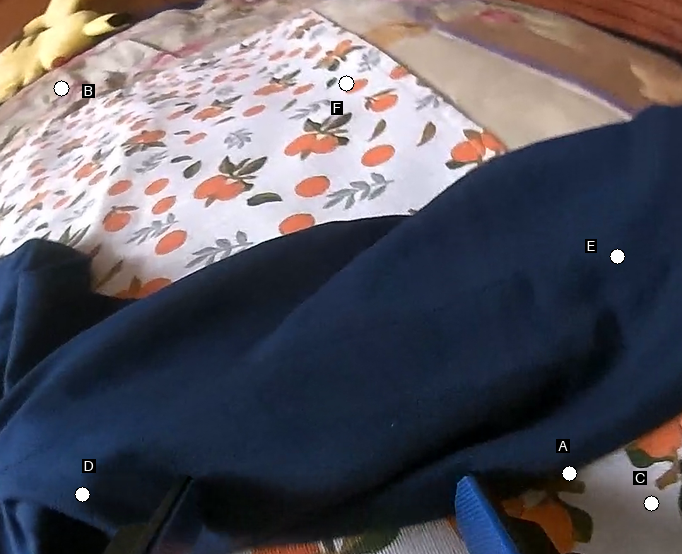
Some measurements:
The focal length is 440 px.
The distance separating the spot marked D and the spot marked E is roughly 19 cm.
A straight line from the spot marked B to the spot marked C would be 129 cm long.
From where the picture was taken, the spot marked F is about 34 cm away.
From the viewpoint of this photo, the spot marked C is 9 cm away.
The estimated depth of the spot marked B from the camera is 90 cm.
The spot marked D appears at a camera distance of 10 cm.
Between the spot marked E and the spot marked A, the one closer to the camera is the spot marked A.
